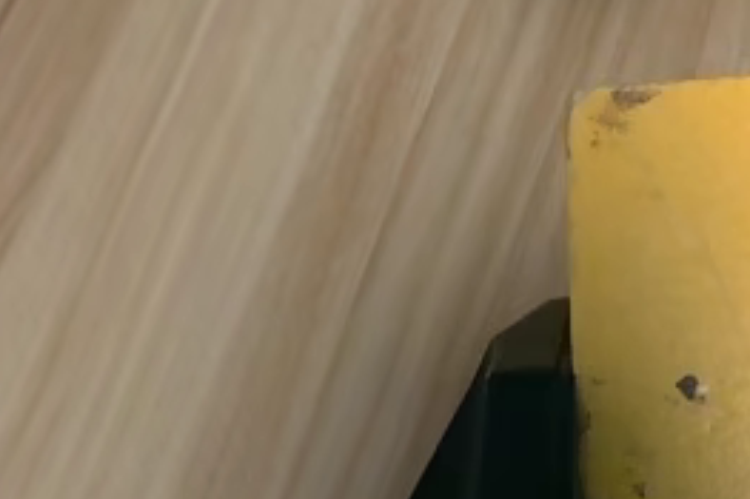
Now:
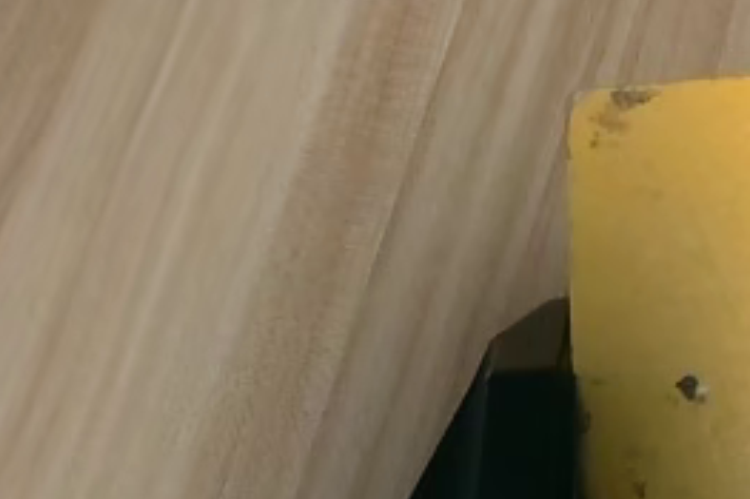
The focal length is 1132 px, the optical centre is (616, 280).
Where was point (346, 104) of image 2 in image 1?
[337, 142]
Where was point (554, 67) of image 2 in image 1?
[531, 115]
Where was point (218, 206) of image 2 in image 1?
[215, 232]
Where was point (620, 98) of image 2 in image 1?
moved
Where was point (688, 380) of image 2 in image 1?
moved
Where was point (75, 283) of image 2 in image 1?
[78, 298]
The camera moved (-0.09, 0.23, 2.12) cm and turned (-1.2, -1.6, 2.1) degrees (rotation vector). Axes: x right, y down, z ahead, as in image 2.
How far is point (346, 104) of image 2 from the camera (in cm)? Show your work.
Match in image 1: (337, 142)
Lens distortion: small
With the camera's turn undone = (337, 142) rotated by (1.2, 1.6, -2.1) degrees = (364, 129)
Disparity in y = 129 - 104 = 25 px
Pixels from centre = 129 - 280 = -151 px
Depth = (focal length * move down - pixels from centre * move ahead) / disparity = (1132 * 0.23 - (-151) * 2.12) / 25 = (260.36 - (-320.12)) / 25 = 580.48 / 25 = 23.2 cm
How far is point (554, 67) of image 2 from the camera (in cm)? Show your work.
Match in image 1: (531, 115)
Lens distortion: small
With the camera's turn undone = (531, 115) rotated by (1.2, 1.6, -2.1) degrees = (556, 94)
Disparity in y = 94 - 67 = 27 px
Pixels from centre = 94 - 280 = -186 px
Depth = (focal length * move down - pixels from centre * move ahead) / disparity = (1132 * 0.23 - (-186) * 2.12) / 27 = (260.36 - (-394.32)) / 27 = 654.68 / 27 = 24.2 cm
